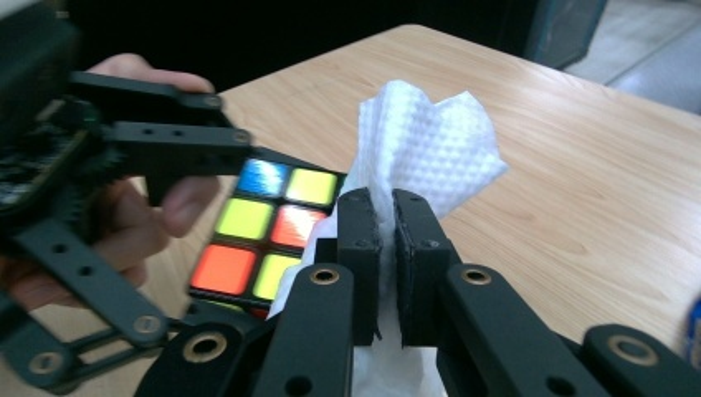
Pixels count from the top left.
How much farther from the camera is pixel (384, 45) than pixel (42, 149)?
(A) 42.8 cm (B) 25.8 cm
A
Depth to pixel (209, 280), please.
(A) 5.4 cm (B) 1.7 cm (C) 3.0 cm (D) 9.9 cm
D
What's the front-to-back distance from pixel (40, 103) to pixel (678, 291), relative to the camera?
(A) 24.9 cm (B) 12.4 cm (C) 99.3 cm (D) 49.7 cm
B
Can you tell me whether the folded white wipe at (425, 146) or pixel (624, 19) is closer to the camera?
(A) pixel (624, 19) (B) the folded white wipe at (425, 146)
B
